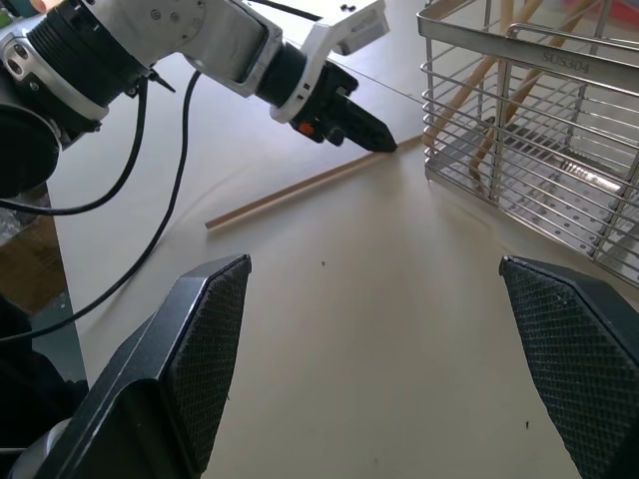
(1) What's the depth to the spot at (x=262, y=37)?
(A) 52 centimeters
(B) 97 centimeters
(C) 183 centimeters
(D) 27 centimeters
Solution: D
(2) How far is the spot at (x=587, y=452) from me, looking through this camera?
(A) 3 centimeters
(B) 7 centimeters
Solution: B
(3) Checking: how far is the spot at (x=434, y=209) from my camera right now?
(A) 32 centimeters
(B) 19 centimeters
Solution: A
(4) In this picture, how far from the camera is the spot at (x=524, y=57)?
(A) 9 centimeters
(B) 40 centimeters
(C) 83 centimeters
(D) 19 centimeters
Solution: D
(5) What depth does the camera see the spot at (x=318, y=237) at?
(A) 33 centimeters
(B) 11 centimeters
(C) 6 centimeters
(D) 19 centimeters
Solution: A
